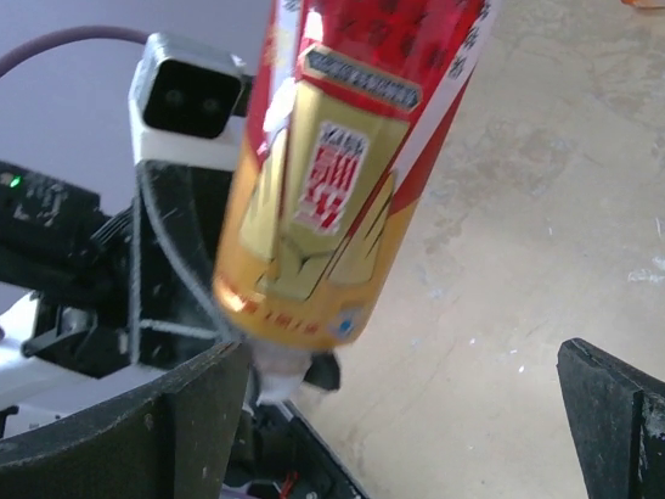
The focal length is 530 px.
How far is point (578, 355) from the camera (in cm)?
13.4
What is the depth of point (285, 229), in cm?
17.2
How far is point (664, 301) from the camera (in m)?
0.49
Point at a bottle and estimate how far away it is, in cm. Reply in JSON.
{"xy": [370, 54], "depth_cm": 15.4}
